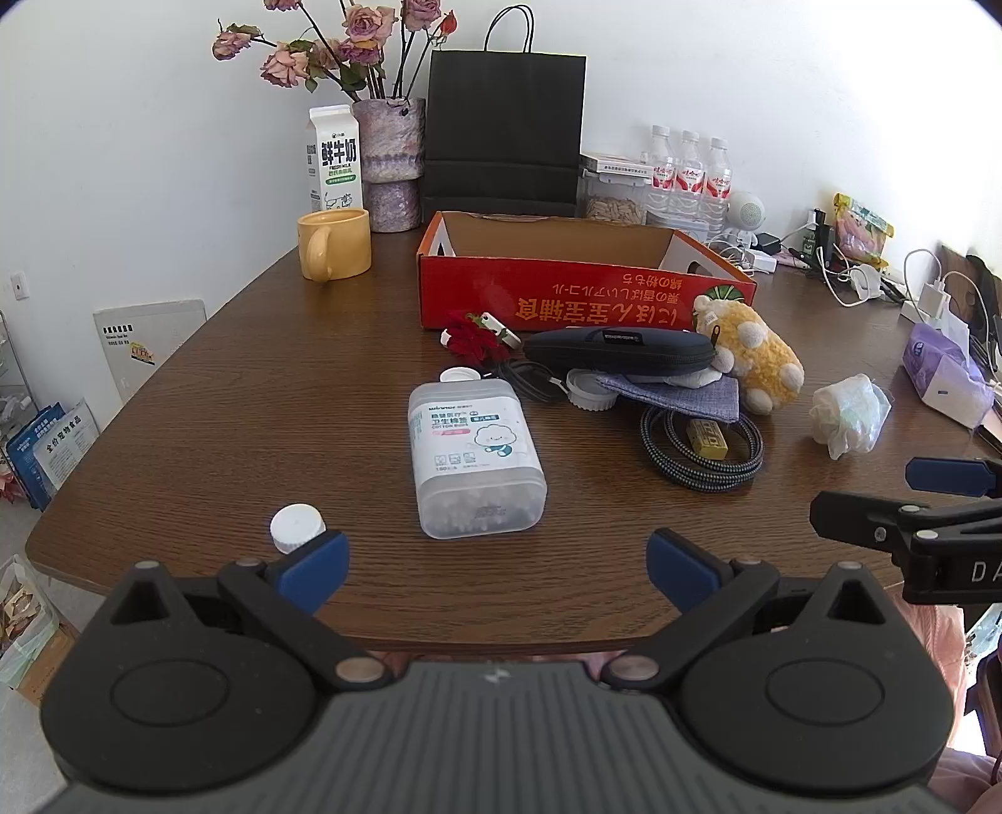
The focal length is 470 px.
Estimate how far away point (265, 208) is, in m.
0.809
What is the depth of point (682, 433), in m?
0.313
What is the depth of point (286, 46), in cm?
46.5
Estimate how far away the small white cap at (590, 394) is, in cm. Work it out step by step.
True size ≈ 3.9 cm
Edge pixels: (567, 374), (607, 409)
Apparent size = sqrt((607 - 567)^2 + (409 - 374)^2) = 53 px
Depth = focal length * true size / apparent size = 470 * 3.9 / 53 = 34.6 cm
